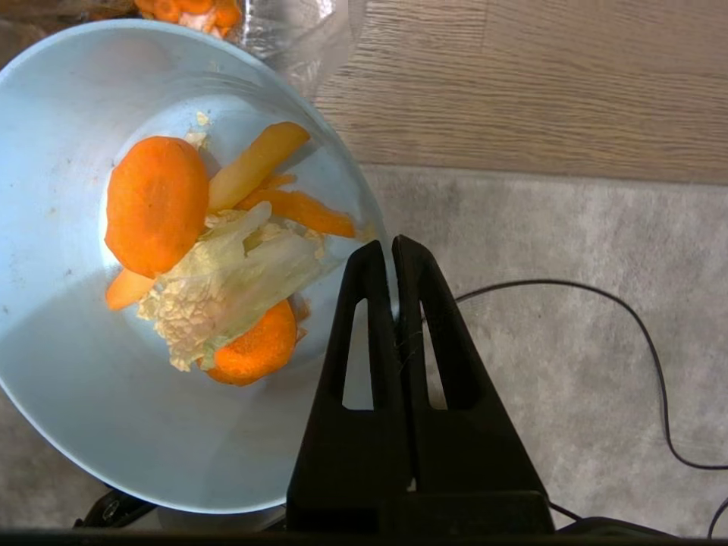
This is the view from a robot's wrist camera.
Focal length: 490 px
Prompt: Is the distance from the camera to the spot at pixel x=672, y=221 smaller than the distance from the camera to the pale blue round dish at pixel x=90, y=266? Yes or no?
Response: No

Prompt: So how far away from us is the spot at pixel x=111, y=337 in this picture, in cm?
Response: Its depth is about 15.4 cm.

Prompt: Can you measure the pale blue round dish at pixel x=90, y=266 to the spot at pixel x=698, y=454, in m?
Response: Roughly 1.105 m.

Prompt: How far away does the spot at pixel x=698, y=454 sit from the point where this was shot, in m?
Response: 0.922 m, roughly.

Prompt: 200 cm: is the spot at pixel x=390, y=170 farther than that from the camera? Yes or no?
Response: No

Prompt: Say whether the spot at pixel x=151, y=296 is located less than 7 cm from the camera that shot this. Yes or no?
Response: No

